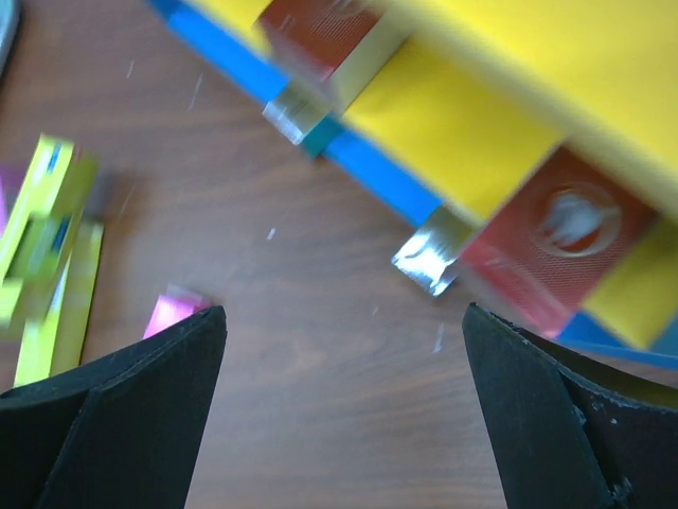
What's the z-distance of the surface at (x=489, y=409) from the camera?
The camera sees the surface at (x=489, y=409) at a depth of 12.1 cm.
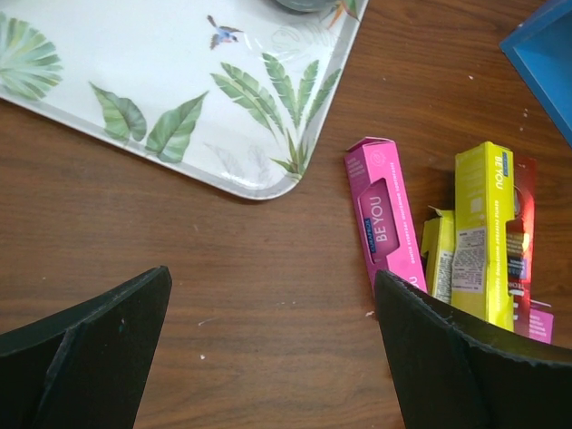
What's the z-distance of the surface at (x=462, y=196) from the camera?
The camera sees the surface at (x=462, y=196) at a depth of 31.1 cm.
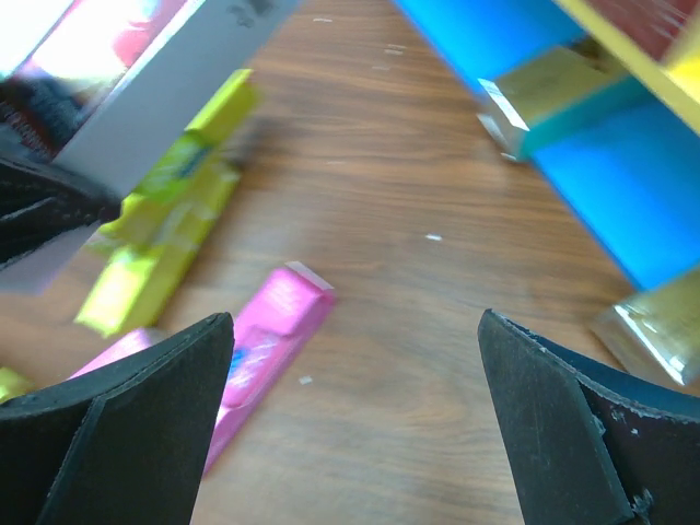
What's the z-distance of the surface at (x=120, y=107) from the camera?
The camera sees the surface at (x=120, y=107) at a depth of 17.3 cm.
